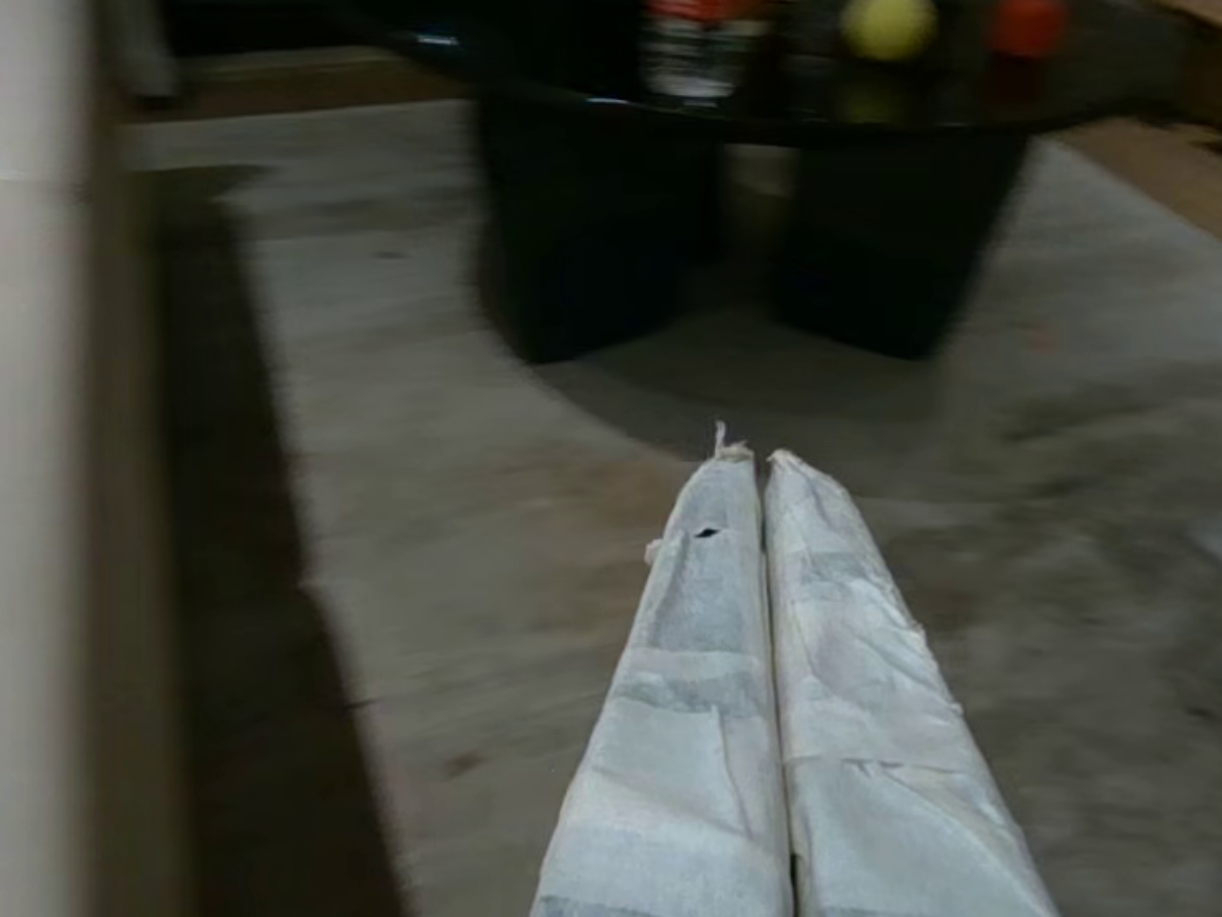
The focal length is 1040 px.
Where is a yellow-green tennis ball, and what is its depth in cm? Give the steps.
Location: (890, 15)
Endpoints: (843, 21), (935, 21)
Apparent size = 935 - 843 = 92 px
True size ≈ 8.3 cm
Distance from the camera = focal length * true size / apparent size = 1040 * 8.3 / 92 = 93.8 cm
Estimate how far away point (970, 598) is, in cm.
106.7
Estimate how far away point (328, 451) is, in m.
1.180
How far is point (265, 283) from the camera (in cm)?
144.6
